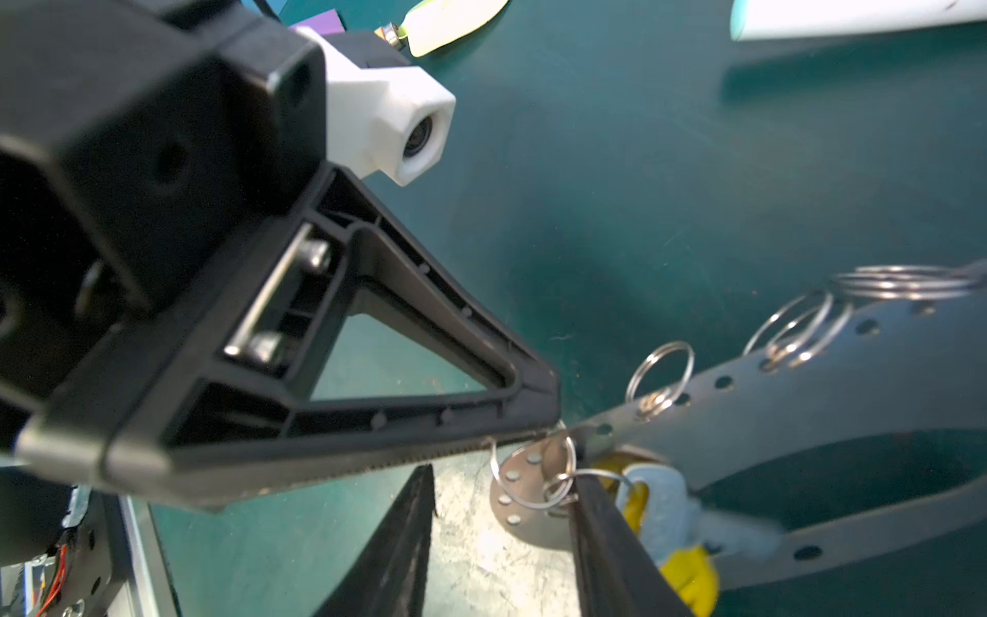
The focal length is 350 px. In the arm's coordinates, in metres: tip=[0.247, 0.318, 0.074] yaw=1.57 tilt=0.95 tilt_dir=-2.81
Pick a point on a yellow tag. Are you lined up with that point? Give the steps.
Yellow tag: pixel (440, 22)
Spot straight below the gripper: (555, 466)
Gap right in the image ≈ -0.064 m
Gap up in the image ≈ 0.295 m
Image right, in the arm's axes = (cos(yaw), sin(yaw)) = (cos(1.57), sin(1.57)) = (0.001, 1.000)
Image up, in the arm's axes = (-sin(yaw), cos(yaw)) = (-1.000, 0.001)
Move = gap right × image right + gap up × image up = -0.064 × (0.001, 1.000) + 0.295 × (-1.000, 0.001) = (-0.295, -0.064) m
Target = tip + move = (0.247, 0.318) + (-0.295, -0.064) = (-0.048, 0.254) m
Distance to move = √((-0.295)² + (-0.064)²) = 0.302 m
Lined up (within 0.02 m)? 0.302 ≥ 0.02, so no
